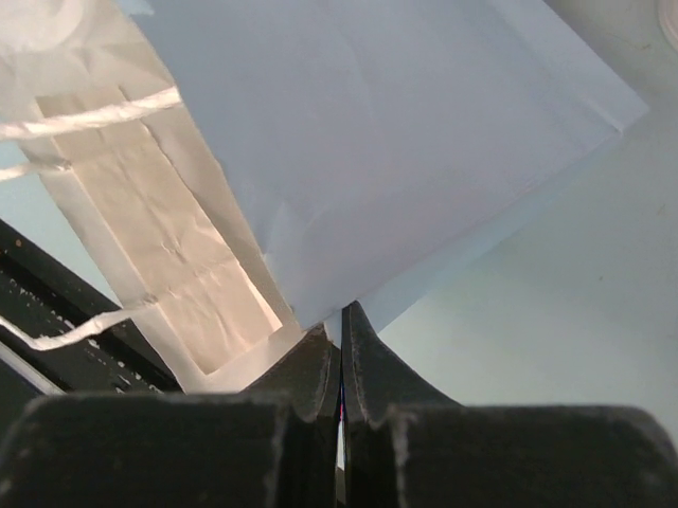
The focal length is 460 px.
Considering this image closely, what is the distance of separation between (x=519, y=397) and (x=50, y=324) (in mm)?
382

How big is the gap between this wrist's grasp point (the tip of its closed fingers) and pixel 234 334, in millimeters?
84

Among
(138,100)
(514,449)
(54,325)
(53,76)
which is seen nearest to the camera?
(514,449)

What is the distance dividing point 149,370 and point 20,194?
19.9cm

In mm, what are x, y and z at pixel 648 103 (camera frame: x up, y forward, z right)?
(114, 337, 233)

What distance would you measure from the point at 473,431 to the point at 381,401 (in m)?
0.040

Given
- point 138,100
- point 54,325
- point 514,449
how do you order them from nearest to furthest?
point 514,449 → point 138,100 → point 54,325

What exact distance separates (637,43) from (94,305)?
1.579 ft

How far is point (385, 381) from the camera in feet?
0.265

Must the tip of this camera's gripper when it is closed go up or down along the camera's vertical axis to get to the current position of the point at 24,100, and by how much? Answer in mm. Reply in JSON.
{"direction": "up", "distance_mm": 89}

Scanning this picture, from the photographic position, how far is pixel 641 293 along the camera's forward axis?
1.060 feet

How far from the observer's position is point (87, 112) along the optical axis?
222 millimetres

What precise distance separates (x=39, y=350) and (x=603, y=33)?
0.523 m

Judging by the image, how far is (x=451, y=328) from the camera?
34.0 cm

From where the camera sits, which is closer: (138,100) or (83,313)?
(138,100)

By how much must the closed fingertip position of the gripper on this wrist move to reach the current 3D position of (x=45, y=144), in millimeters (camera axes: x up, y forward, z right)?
(69, 69, -141)

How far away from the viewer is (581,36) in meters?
0.347

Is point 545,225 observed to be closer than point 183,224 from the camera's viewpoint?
No

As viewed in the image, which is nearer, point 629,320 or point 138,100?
point 138,100

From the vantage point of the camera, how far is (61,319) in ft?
1.263

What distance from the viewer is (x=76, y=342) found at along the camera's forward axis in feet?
1.250

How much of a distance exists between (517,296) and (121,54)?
295mm

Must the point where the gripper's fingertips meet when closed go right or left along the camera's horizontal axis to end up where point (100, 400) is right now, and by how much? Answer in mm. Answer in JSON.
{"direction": "left", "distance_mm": 18}

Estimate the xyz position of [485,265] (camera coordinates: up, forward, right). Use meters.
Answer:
(-0.008, 0.342, 0.110)

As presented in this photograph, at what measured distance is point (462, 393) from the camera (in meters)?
0.334

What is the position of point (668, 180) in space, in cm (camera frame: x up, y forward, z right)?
(5.4, 32.9, 24.3)

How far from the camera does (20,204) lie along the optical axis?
1.327 feet
